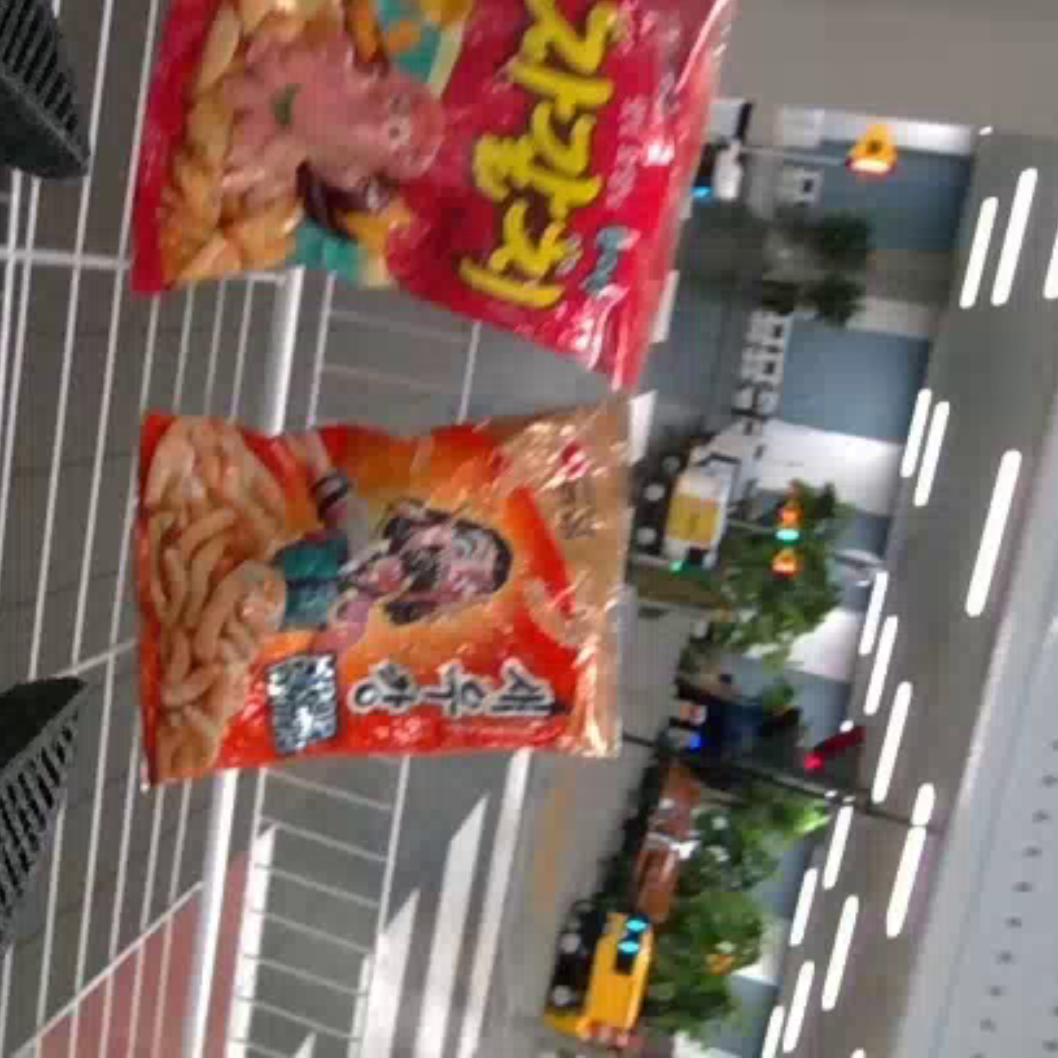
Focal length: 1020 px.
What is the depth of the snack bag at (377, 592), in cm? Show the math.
Physical span ~ 20.6 cm
Opposite edges: (142, 599), (619, 585)
Apparent span = sqrt((619 - 142)**2 + (599 - 585)**2) = 477 px
Depth = focal length * physical span / apparent span = 1020 * 20.6 / 477 = 44.1 cm
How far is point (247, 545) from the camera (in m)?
0.419
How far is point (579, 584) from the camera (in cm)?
44.6
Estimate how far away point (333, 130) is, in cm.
36.4
